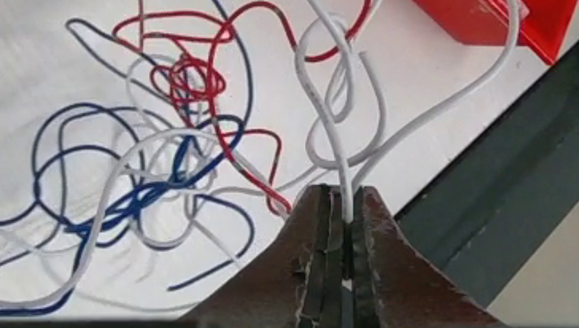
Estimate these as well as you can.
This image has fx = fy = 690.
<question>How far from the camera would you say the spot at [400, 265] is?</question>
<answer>3.8 inches</answer>
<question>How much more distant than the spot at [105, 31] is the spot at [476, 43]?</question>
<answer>5.1 inches</answer>
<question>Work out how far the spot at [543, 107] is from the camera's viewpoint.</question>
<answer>22.7 inches</answer>
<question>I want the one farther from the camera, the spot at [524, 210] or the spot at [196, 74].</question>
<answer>The spot at [524, 210]</answer>
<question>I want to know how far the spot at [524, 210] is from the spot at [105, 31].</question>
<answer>15.1 inches</answer>
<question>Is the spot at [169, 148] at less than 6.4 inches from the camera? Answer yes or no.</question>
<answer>No</answer>
